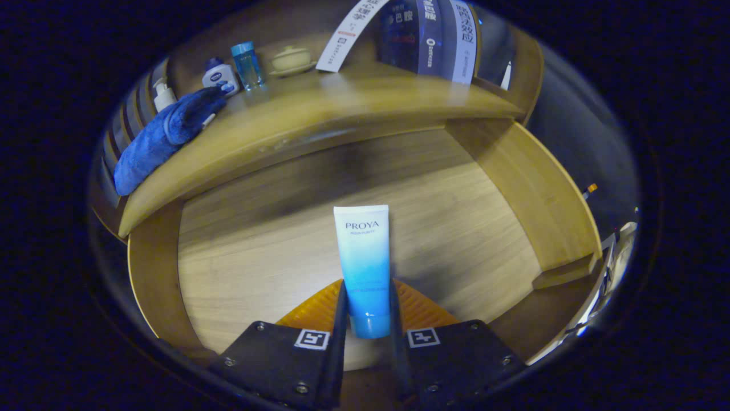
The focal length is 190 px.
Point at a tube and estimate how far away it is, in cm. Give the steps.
Location: (364, 257)
Endpoints: (342, 273), (389, 271)
Span in pixels = sqrt((389 - 342)^2 + (273 - 271)^2) = 47 px
Physical span: about 3.3 cm
Depth = focal length * physical span / span in pixels = 190 * 3.3 / 47 = 13.3 cm
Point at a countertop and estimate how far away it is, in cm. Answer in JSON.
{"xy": [319, 114], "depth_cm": 11.1}
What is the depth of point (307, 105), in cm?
12.3
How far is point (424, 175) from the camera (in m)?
0.231
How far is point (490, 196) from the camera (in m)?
0.205
